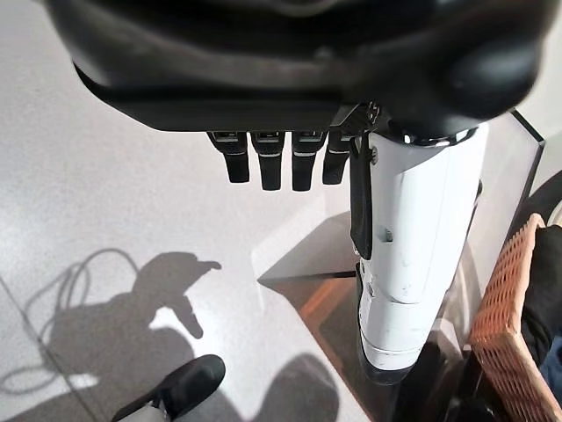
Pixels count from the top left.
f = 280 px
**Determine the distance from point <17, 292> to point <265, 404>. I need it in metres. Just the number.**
0.446

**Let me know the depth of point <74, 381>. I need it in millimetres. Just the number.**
423

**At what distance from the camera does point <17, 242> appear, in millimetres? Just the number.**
456

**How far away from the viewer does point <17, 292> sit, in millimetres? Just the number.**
434

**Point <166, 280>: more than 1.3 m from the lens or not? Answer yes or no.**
No.

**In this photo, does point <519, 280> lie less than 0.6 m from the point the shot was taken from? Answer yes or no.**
Yes.

